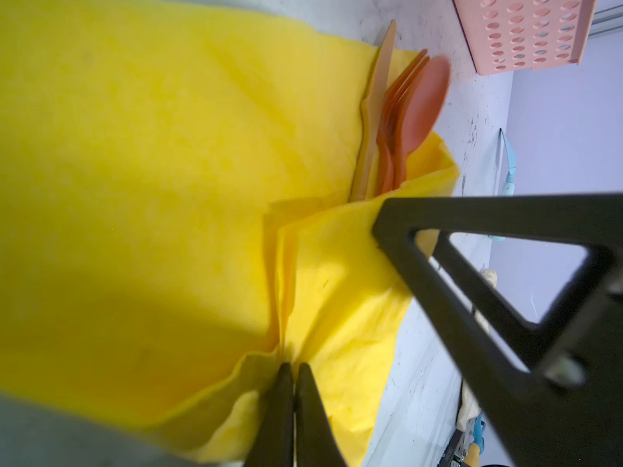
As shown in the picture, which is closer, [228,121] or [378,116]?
[228,121]

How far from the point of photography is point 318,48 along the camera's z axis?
0.091 meters

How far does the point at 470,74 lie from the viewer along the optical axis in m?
0.290

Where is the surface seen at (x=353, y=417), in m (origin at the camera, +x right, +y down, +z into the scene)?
(0.018, 0.077, 0.119)

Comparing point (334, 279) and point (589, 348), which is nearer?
point (589, 348)

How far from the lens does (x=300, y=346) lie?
94 mm

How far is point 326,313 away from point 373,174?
0.217ft

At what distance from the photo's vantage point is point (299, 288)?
0.089 m

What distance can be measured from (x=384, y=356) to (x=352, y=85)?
115 mm

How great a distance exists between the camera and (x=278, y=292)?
86 millimetres

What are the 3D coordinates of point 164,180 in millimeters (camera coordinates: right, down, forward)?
(-33, -11, 58)

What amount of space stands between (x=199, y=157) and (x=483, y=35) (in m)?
0.298

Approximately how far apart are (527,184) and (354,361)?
699 mm

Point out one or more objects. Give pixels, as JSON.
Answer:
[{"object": "spoon", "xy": [424, 105]}]

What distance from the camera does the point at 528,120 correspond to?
0.620 meters

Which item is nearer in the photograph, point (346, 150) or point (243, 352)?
point (243, 352)

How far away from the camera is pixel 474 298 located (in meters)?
0.126

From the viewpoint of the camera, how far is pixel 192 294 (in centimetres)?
6.7
